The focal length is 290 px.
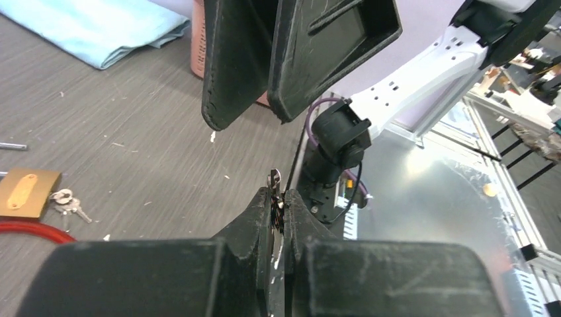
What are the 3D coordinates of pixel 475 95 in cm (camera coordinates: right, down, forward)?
(74.3, -24.7, 107.5)

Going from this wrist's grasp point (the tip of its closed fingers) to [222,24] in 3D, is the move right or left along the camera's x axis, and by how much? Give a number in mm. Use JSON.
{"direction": "left", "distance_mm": 25}

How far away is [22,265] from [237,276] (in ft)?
1.227

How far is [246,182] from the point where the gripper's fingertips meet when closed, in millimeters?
323

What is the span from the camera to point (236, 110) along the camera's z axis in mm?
144

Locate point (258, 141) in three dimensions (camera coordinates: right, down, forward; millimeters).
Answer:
(-41, -35, 539)

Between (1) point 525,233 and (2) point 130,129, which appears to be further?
(1) point 525,233

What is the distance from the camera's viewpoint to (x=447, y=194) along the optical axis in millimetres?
633

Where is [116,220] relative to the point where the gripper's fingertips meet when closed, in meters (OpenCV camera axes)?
(-0.203, 0.059, 0.208)

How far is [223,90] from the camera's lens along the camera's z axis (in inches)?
5.41

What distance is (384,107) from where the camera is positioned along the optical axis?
1.337ft

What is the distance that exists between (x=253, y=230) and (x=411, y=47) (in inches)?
26.43

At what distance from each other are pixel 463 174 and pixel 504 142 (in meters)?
1.222

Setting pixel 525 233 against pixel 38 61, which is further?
pixel 525 233

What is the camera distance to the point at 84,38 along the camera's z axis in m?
0.523

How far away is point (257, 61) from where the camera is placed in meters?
0.154

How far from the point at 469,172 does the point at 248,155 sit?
583 mm

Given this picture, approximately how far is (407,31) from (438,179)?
1.109ft

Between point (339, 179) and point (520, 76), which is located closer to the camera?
point (339, 179)

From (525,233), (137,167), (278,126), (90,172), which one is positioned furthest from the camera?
(525,233)

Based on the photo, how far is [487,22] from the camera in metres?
0.380

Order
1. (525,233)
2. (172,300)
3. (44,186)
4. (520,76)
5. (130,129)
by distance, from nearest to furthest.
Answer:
(172,300)
(44,186)
(130,129)
(525,233)
(520,76)

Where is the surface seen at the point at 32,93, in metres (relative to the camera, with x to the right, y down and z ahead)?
(-0.384, -0.104, 0.438)

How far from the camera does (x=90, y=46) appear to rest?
518 mm

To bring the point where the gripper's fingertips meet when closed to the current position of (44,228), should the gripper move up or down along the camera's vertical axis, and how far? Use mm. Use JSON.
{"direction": "down", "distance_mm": 58}

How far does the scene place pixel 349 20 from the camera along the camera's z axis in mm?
131

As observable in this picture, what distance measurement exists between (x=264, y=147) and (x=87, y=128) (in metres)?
0.284
